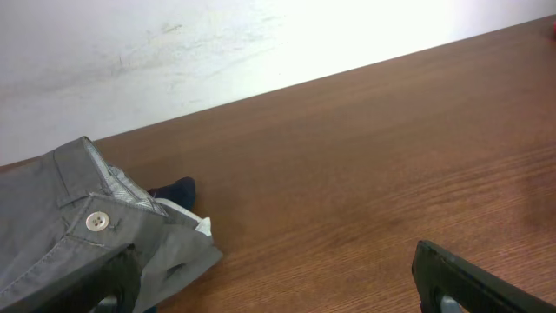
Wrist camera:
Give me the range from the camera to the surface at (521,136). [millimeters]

364 mm.

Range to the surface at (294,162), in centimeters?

40.5 cm.

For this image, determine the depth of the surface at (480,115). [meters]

0.416 m.

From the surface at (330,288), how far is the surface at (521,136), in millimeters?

327 mm.

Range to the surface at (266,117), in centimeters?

52.8 cm.

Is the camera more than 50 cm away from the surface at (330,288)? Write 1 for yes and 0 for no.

0

